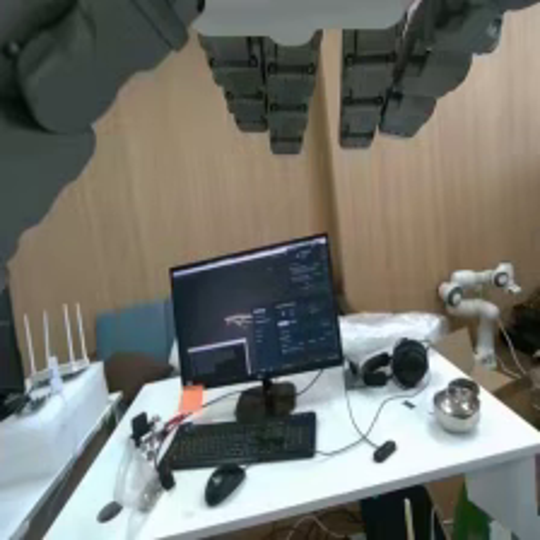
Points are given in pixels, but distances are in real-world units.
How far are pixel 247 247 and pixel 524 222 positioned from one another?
239.5 cm

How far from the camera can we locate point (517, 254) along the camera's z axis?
284.8cm

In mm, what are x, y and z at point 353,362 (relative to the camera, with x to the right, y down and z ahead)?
(284, 253, 1175)

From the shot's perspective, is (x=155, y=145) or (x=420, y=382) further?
(x=155, y=145)

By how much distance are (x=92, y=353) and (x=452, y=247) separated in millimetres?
3124

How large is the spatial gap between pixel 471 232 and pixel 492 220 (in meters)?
0.208

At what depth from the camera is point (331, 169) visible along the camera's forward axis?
101.94 inches

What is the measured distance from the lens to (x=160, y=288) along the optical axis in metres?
2.802

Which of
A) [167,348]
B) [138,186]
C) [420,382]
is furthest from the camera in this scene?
[138,186]

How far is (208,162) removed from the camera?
2.735 meters

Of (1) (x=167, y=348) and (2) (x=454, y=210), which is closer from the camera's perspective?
(1) (x=167, y=348)

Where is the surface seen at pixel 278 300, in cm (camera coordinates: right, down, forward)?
(1.6, 7.8, 108.7)

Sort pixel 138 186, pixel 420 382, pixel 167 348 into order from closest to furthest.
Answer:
pixel 420 382
pixel 167 348
pixel 138 186

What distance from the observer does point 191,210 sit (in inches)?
108.72

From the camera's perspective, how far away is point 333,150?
8.380 ft

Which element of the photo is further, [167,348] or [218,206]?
[218,206]

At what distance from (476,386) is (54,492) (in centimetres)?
126.7

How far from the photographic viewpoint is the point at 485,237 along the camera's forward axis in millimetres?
2811

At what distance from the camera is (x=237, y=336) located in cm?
109.8

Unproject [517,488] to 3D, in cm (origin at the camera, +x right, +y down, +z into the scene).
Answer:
(56.8, 38.6, 76.5)

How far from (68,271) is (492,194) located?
3.620 m

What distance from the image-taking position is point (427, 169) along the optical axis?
262.5cm

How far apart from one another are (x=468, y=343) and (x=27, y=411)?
8.022 feet
